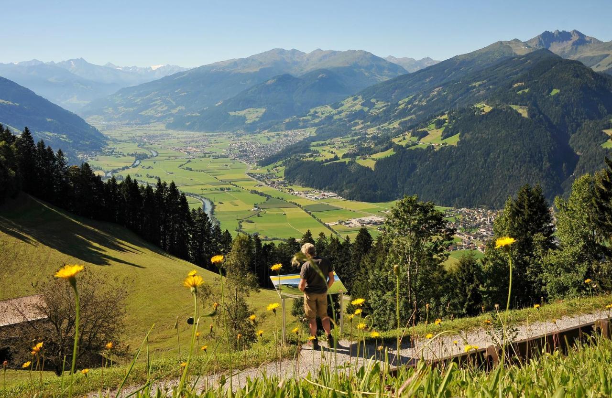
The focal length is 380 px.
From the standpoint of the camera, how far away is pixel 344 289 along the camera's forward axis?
10.9m

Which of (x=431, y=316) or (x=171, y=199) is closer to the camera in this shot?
(x=431, y=316)

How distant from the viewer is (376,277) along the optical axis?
99.9ft

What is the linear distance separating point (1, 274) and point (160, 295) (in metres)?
12.2

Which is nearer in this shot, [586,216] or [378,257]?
[586,216]

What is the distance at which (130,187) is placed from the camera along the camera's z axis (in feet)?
182

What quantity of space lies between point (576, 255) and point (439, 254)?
1081 cm

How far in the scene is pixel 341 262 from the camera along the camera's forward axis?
57375 millimetres

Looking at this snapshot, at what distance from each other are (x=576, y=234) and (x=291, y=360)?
91.2 ft

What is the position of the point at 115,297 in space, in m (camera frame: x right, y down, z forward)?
(-8.72, 4.54, 17.55)

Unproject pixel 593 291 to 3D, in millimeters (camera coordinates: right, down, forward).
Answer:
(14730, 4734, 19609)

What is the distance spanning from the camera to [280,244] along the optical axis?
6538 cm

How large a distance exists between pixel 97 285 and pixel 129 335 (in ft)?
29.6

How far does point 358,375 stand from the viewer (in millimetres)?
2531

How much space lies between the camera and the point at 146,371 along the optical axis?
759 cm

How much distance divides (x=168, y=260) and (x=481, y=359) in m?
45.9

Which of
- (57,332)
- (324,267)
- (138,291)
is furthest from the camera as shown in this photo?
(138,291)

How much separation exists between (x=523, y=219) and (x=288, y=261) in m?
34.5

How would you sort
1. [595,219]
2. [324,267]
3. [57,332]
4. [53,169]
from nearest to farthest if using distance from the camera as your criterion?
[324,267] → [57,332] → [595,219] → [53,169]

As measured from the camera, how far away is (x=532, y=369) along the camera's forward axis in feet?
8.86

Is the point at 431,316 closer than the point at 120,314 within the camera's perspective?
No

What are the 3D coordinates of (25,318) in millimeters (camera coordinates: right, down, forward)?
(-11385, 4864, 15492)

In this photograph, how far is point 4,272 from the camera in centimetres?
3064
